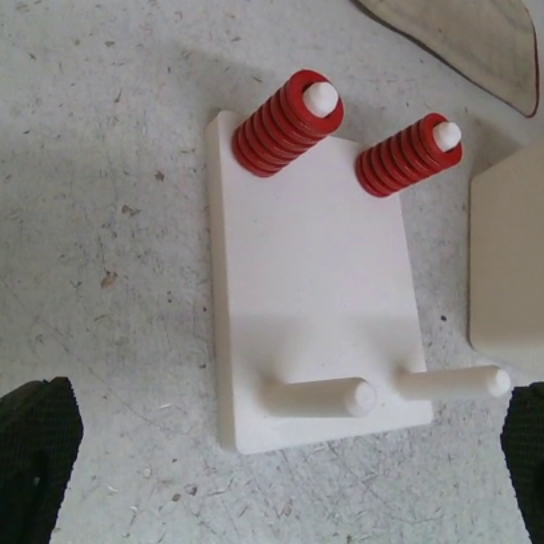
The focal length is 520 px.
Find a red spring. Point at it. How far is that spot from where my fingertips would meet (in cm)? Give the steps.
Where the fingertips would meet: at (297, 413), depth: about 9.5 cm
Red spring: at (280, 131), depth: about 22.7 cm
Forward = object depth - fingertip depth = 22.7 - 9.5 = 13.2 cm
Right of the fingertips: about -0.6 cm
Down from the fingertips: about -7.7 cm
Straight-line distance = sqrt(forward^2 + right^2 + down^2) = sqrt(13.2^2 + (-0.6)^2 + (-7.7)^2) = 15.3 cm
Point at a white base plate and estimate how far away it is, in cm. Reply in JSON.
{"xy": [314, 278], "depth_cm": 25.8}
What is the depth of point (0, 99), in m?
0.212
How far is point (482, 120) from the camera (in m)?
0.423
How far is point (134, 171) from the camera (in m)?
0.236
